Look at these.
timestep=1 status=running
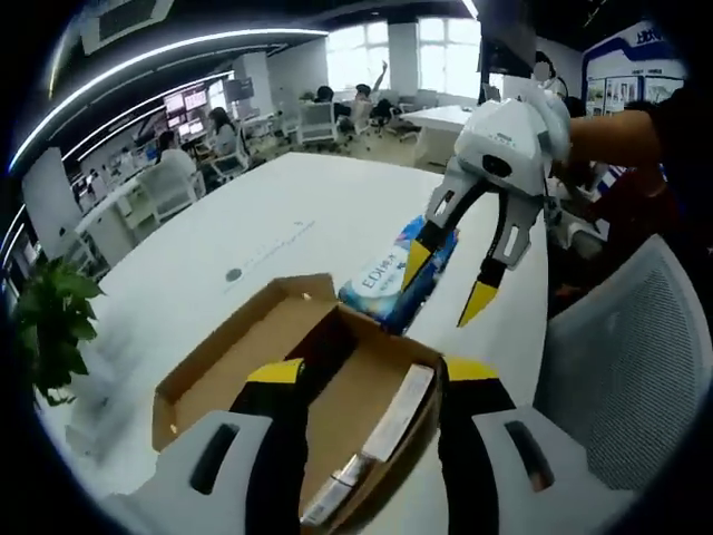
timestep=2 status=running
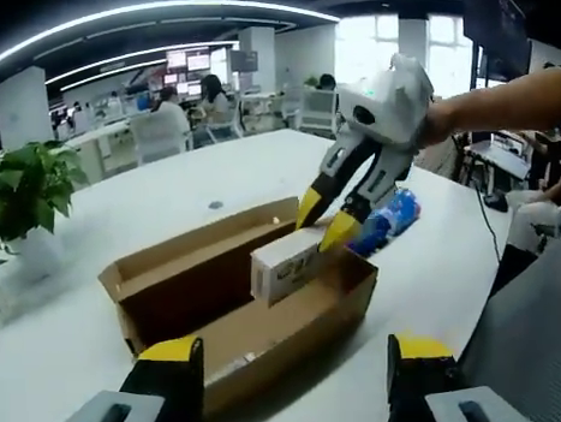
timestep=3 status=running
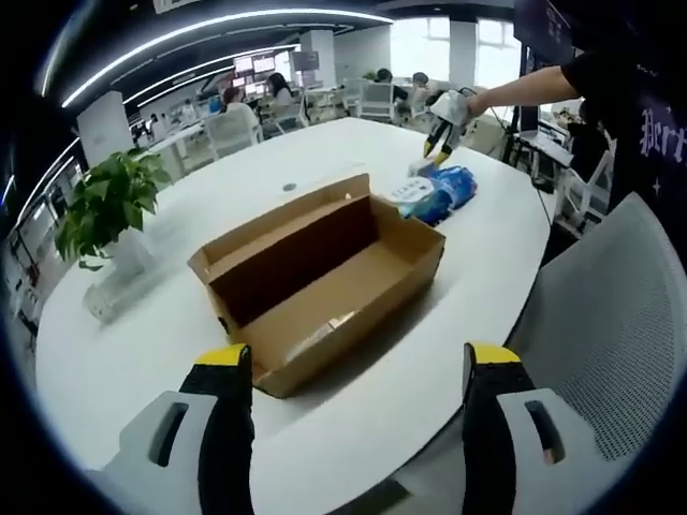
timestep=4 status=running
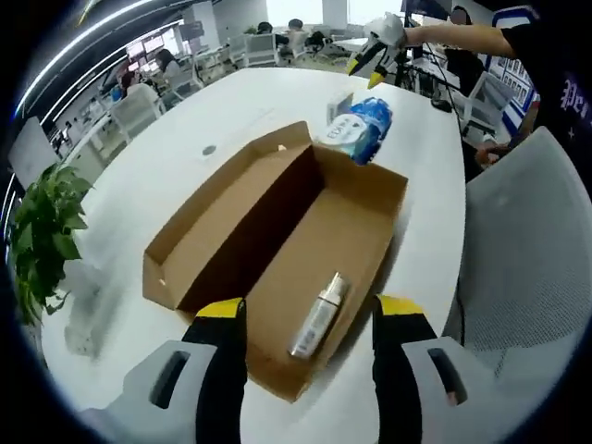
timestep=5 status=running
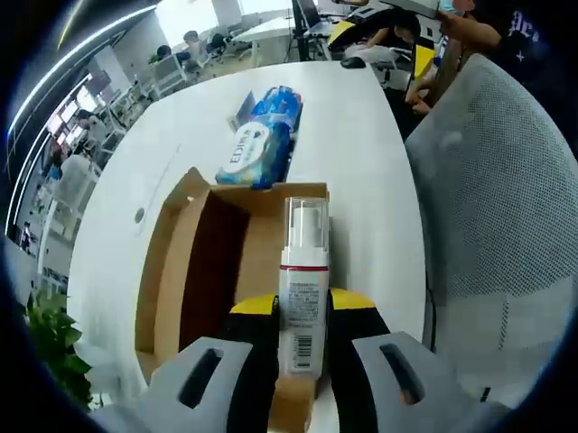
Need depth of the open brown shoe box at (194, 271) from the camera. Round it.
20 cm
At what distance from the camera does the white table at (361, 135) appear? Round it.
36 cm
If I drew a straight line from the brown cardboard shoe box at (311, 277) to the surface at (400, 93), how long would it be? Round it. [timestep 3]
355 cm
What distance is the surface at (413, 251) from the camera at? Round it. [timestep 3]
36 cm
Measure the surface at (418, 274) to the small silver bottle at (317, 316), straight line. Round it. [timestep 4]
17 cm
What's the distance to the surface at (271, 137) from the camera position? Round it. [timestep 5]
30 cm
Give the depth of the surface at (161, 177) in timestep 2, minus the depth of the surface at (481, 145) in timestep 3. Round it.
-153 cm
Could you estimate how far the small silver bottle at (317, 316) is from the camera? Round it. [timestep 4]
21 cm
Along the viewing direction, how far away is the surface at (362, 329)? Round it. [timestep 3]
25 cm
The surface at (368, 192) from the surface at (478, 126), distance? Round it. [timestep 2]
18 cm
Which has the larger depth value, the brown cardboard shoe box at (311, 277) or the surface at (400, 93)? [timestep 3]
the surface at (400, 93)
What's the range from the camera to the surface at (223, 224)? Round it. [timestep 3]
50 cm
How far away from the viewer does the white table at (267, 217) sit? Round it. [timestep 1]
62 cm
